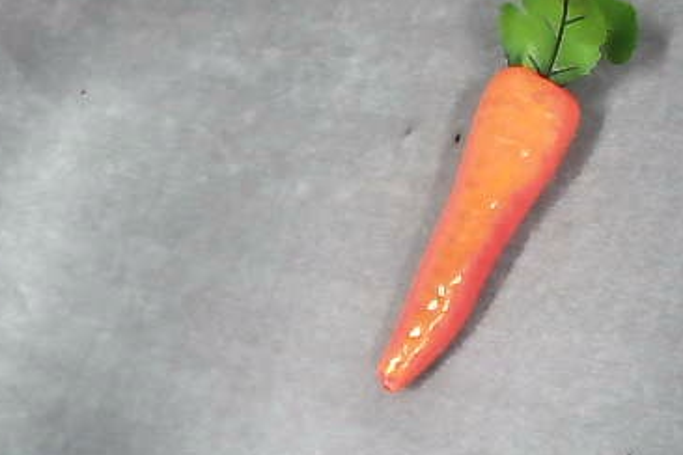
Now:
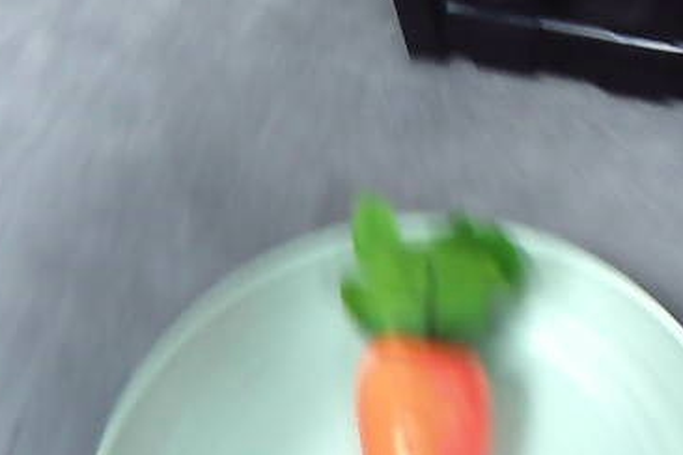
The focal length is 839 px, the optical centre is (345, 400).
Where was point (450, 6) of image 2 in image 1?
out of view
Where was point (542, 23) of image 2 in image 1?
out of view
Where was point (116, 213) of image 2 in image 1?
out of view
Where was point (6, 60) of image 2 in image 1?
out of view
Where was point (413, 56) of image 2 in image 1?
out of view
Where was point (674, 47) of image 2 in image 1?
out of view
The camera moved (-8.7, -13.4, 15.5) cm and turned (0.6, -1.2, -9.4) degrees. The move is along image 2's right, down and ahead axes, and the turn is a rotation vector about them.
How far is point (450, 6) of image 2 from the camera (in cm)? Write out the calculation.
In image 1: out of view, so can't triangulate
Depth by eye ≈ 29.9 cm
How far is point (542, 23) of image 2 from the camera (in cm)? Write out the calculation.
In image 1: out of view, so can't triangulate
Depth by eye ≈ 28.5 cm
